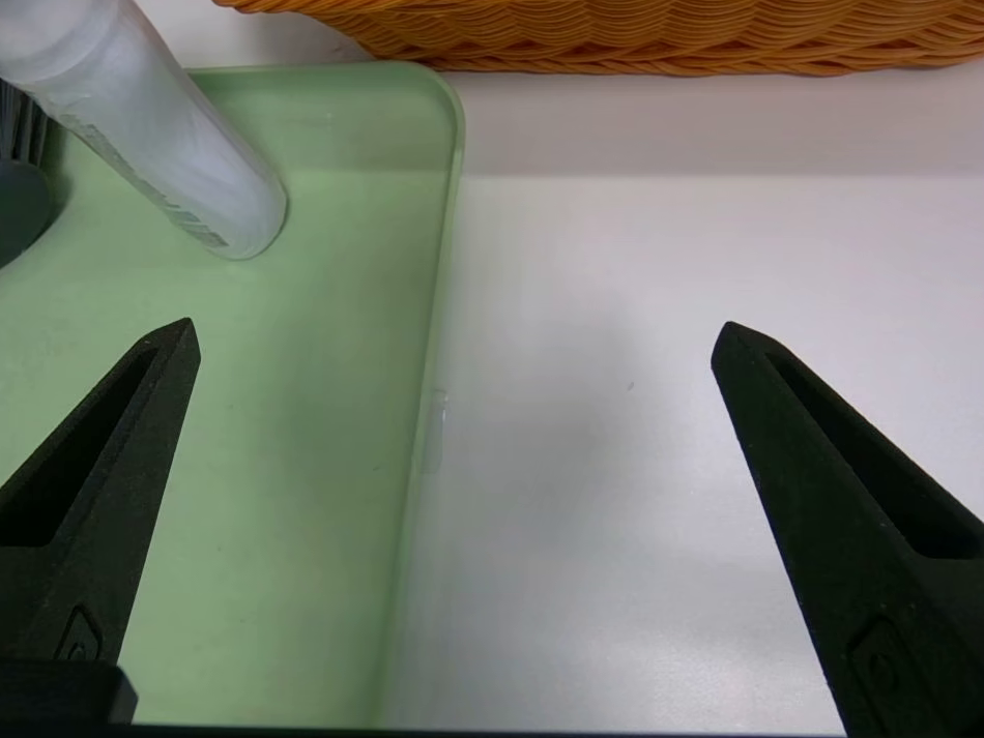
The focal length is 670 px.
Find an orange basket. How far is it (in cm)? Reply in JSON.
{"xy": [488, 34], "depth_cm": 23.4}
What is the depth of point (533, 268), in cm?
24.6
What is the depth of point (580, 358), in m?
0.234
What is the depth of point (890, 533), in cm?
7.3
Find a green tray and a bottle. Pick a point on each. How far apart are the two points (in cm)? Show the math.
Green tray: at (258, 631), depth: about 23.4 cm
Bottle: at (74, 47), depth: about 16.1 cm
Gap in the image plane: about 17.2 cm
Depth gap = 23.4 - 16.1 = 7.3 cm
Distance = sqrt(gap in the image plane^2 + depth gap^2) = sqrt(17.2^2 + 7.3^2) = 18.7 cm
